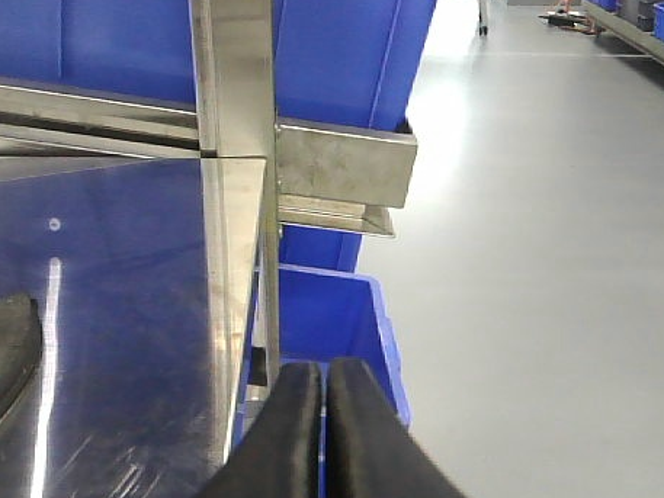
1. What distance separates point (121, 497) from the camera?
Around 296 millimetres.
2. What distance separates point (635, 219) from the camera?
Around 2464 millimetres.
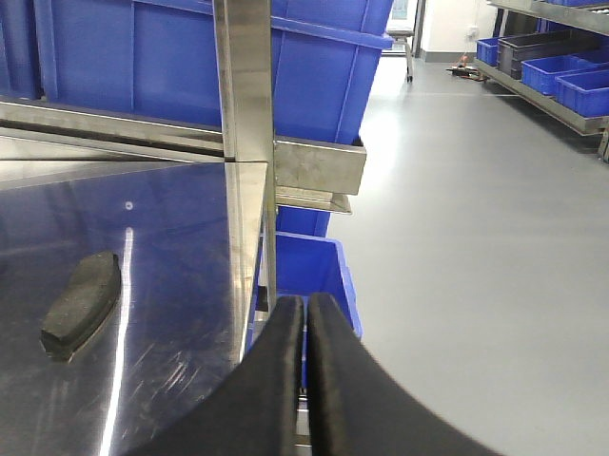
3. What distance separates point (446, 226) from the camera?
Around 2222 millimetres.
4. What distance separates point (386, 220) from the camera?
Around 2260 millimetres.
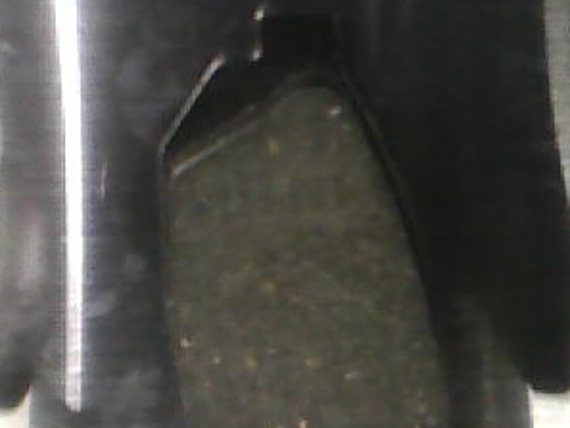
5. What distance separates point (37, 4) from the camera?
Around 126 millimetres.
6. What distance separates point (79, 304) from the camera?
Around 138 millimetres.
